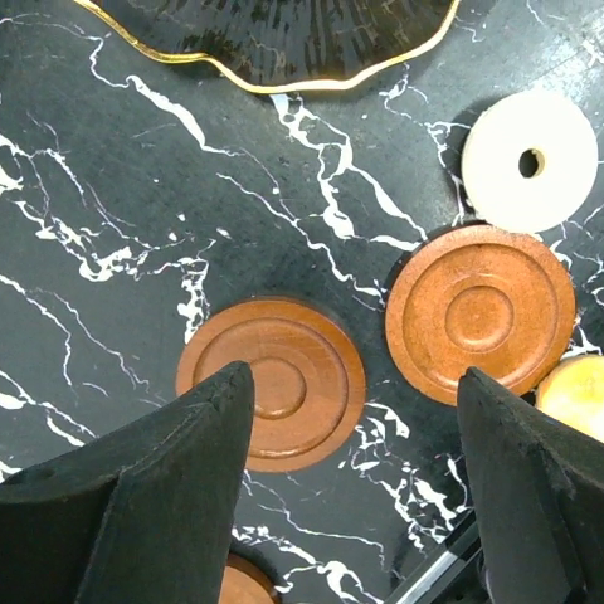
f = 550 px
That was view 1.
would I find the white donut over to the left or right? right
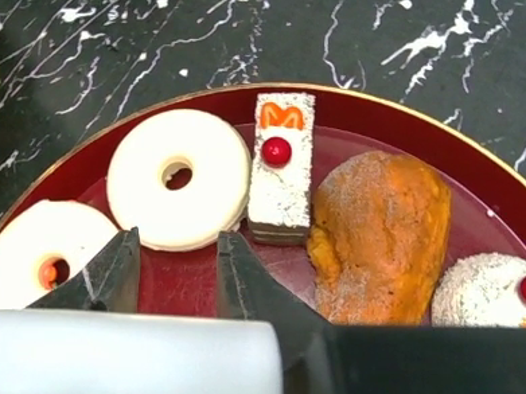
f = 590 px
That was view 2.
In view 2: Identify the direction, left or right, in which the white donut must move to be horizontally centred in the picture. right
